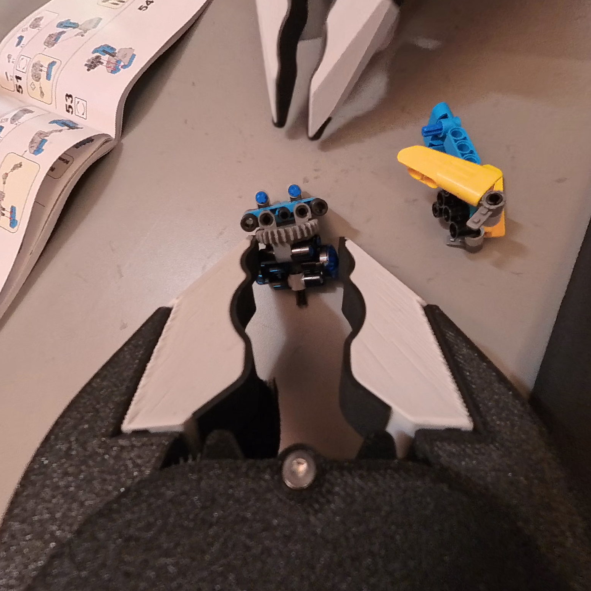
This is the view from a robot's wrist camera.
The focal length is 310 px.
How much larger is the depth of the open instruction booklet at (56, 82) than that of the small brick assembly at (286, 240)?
about 71 millimetres
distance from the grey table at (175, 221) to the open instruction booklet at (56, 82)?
about 137 millimetres
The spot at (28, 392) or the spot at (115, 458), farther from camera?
the spot at (28, 392)
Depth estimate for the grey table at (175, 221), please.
about 177 millimetres
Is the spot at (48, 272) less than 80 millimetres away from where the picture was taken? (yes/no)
no
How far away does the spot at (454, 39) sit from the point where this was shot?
about 160 millimetres
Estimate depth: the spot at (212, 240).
about 170 millimetres
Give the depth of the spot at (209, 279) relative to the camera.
about 105 millimetres
